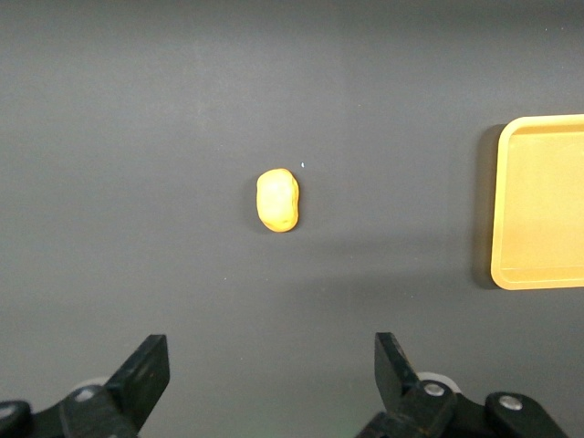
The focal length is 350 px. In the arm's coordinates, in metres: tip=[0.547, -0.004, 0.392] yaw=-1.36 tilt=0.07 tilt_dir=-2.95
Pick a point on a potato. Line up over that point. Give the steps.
Potato: pixel (278, 200)
Spot straight below the gripper: (288, 226)
Gap right in the image ≈ -0.013 m
Gap up in the image ≈ 0.040 m
Image right, in the arm's axes = (cos(yaw), sin(yaw)) = (cos(-1.36), sin(-1.36)) = (0.209, -0.978)
Image up, in the arm's axes = (-sin(yaw), cos(yaw)) = (0.978, 0.209)
Move = gap right × image right + gap up × image up = -0.013 × (0.209, -0.978) + 0.040 × (0.978, 0.209) = (0.036, 0.021) m
Target = tip + move = (0.547, -0.004) + (0.036, 0.021) = (0.583, 0.017) m
Length of the move = √(0.036² + 0.021²) = 0.042 m
Lined up before the move (within 0.02 m)? 0.042 ≥ 0.02, so no
